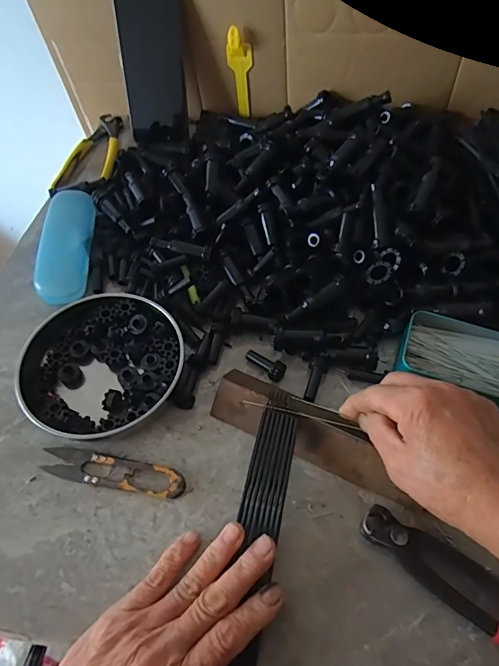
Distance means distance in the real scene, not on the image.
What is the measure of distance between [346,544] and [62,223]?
419 mm

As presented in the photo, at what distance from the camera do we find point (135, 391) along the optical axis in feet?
1.216

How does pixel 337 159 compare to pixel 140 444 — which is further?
pixel 337 159

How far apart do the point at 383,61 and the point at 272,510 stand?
1.743 feet

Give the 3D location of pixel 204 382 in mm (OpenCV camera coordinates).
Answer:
(-41, 45, 391)

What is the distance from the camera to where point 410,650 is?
0.280m

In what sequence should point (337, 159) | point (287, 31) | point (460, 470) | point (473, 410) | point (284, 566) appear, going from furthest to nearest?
point (287, 31), point (337, 159), point (284, 566), point (473, 410), point (460, 470)

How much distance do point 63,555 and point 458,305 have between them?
0.380m

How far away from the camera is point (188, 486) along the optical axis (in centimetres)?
33.8

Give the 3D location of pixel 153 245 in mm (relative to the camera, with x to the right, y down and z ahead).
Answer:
(-100, -92, 449)

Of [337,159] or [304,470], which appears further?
[337,159]

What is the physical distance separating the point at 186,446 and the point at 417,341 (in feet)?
0.739

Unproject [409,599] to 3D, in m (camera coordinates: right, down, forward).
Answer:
(0.110, 0.184, 0.295)

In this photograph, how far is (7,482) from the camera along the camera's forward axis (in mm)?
344

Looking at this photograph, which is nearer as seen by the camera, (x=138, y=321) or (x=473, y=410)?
(x=473, y=410)

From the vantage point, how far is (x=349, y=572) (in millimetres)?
303

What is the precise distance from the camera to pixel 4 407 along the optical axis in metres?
0.382

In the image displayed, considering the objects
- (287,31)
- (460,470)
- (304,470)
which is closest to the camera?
(460,470)

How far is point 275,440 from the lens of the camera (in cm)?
33.2

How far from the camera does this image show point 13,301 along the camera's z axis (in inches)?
17.71

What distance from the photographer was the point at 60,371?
15.23 inches

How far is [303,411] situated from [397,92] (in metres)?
0.451

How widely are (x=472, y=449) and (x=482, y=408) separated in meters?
0.036
